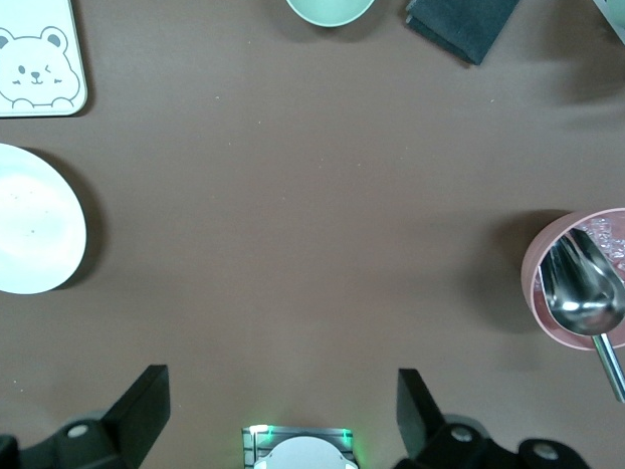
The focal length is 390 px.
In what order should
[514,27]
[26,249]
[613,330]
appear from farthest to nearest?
[26,249] → [613,330] → [514,27]

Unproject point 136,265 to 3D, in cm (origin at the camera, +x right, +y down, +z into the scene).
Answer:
(-27.7, 4.9, 60.7)

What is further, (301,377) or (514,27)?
(301,377)

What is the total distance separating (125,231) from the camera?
592 millimetres

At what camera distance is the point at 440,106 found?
0.530 metres

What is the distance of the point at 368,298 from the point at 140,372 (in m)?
0.410

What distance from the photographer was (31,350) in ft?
2.154

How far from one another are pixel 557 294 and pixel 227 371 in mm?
523

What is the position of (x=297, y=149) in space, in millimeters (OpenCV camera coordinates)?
(-21, -121, 550)

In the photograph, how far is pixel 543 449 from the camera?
0.313ft

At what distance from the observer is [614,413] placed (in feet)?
2.169

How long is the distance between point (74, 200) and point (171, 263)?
0.161 meters

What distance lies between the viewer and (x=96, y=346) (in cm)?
65.2

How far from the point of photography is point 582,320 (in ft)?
1.705

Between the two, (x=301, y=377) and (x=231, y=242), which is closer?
(x=231, y=242)

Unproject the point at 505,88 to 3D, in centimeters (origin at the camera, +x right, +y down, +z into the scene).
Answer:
(26.1, -19.6, 52.1)

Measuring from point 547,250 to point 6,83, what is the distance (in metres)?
0.754

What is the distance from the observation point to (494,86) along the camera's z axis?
20.49 inches

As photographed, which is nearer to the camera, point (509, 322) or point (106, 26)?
point (106, 26)

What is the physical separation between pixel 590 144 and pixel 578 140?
1.8 cm

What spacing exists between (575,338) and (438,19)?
46.1cm

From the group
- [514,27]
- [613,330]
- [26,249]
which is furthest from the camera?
[26,249]

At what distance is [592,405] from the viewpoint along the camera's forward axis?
658 mm
